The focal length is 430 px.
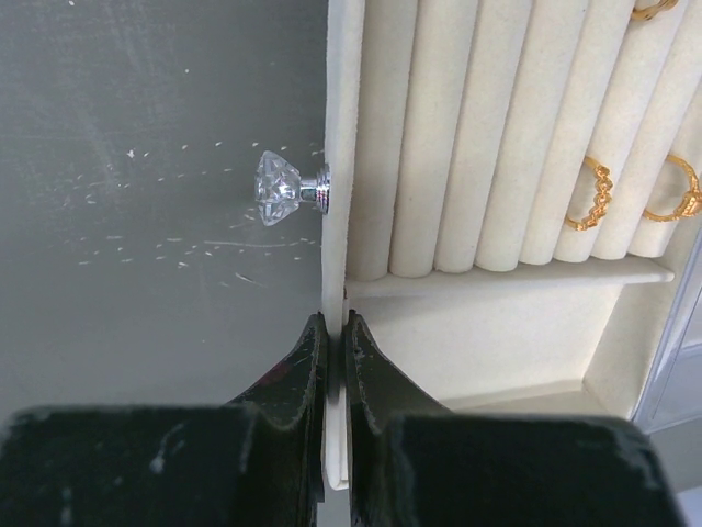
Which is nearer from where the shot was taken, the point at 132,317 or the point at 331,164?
the point at 331,164

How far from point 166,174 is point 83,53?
53mm

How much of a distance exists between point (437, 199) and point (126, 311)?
164mm

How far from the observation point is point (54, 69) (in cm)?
16.1

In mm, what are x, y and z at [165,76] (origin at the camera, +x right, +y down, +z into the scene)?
(-74, -76, 170)

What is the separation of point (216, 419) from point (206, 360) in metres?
0.228

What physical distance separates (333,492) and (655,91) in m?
0.191

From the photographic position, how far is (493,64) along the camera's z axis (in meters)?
0.153

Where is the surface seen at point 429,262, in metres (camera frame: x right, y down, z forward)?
(0.033, -0.002, 0.184)

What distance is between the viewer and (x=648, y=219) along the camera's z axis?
7.81 inches

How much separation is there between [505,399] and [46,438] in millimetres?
254

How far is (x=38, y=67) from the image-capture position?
0.159m

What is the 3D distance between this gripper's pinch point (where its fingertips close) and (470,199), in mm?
75

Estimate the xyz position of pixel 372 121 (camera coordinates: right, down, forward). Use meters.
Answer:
(0.008, -0.051, 0.150)

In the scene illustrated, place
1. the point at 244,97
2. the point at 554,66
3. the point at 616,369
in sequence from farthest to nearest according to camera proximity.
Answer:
the point at 616,369 → the point at 244,97 → the point at 554,66

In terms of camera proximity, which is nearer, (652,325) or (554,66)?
(554,66)

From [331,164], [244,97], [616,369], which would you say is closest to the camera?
[331,164]

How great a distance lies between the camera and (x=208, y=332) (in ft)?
0.776

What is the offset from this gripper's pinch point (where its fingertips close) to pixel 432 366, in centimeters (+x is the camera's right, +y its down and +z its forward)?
(4.7, 3.3, 8.0)

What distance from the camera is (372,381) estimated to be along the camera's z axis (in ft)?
0.290

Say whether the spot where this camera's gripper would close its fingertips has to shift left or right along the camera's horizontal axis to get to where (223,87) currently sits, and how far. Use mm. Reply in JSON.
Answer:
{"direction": "left", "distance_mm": 49}

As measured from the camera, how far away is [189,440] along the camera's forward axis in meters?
0.032

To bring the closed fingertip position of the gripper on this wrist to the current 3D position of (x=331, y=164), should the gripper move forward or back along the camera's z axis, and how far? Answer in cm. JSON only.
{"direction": "back", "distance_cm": 3.3}

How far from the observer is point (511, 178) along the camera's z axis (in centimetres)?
17.5

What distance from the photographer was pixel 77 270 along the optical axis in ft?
0.663

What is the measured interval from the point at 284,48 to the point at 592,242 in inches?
6.36
